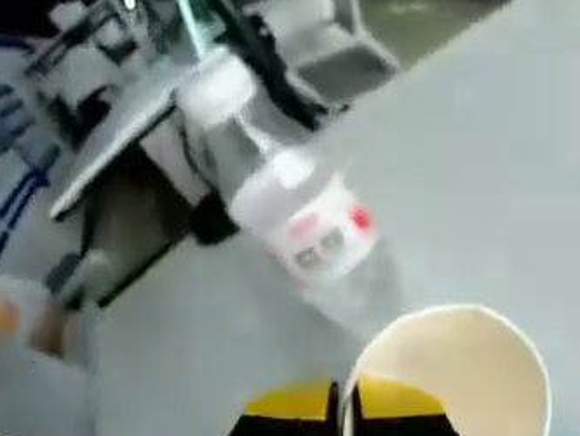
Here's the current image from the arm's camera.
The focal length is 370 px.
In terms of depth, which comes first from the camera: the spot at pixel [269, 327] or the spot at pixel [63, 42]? the spot at pixel [269, 327]
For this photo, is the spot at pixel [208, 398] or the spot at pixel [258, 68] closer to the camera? the spot at pixel [208, 398]
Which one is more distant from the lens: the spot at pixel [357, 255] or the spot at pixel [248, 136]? the spot at pixel [357, 255]
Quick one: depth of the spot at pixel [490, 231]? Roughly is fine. 219mm
